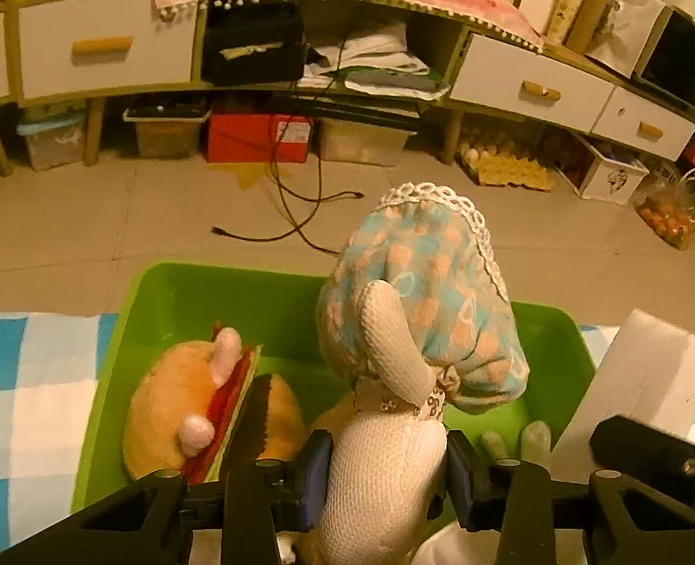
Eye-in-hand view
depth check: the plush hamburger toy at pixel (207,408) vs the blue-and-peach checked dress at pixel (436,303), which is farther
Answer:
The plush hamburger toy, I'd say.
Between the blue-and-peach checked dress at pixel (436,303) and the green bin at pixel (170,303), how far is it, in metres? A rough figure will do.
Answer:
Somewhere around 0.16 m.
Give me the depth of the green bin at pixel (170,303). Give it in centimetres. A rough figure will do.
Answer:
About 23 cm from the camera.
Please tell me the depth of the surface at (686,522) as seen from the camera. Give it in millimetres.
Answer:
59 mm or so.
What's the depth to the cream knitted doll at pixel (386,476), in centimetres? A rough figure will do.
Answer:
12 cm.
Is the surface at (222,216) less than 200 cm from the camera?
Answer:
Yes
